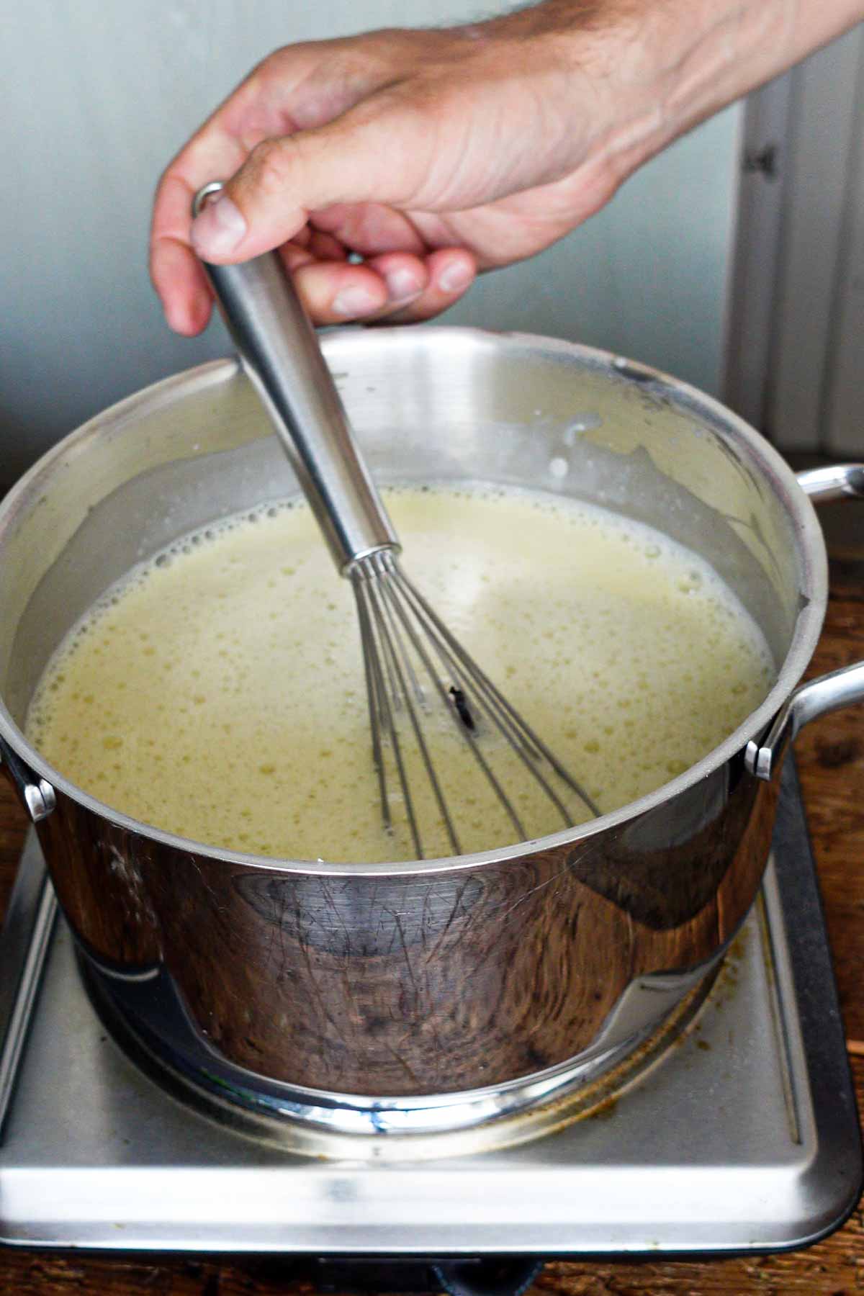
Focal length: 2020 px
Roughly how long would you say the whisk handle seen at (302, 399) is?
10.9 cm
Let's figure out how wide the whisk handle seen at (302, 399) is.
1.9 cm
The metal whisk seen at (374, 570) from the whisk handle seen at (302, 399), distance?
5.0 cm
